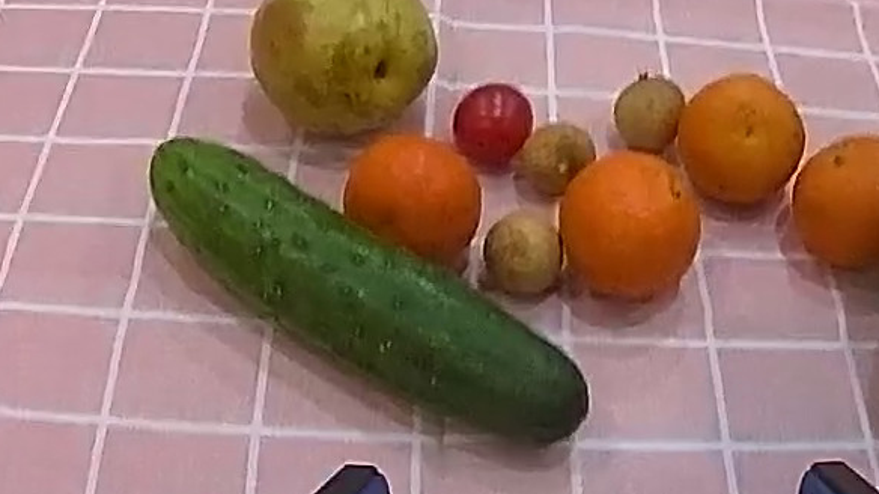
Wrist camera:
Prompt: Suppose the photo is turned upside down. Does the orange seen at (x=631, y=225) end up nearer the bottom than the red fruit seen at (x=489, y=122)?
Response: No

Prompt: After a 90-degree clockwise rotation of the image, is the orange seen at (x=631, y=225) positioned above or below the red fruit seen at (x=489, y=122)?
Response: Below

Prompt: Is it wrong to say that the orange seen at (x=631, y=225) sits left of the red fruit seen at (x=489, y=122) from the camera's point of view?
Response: Yes

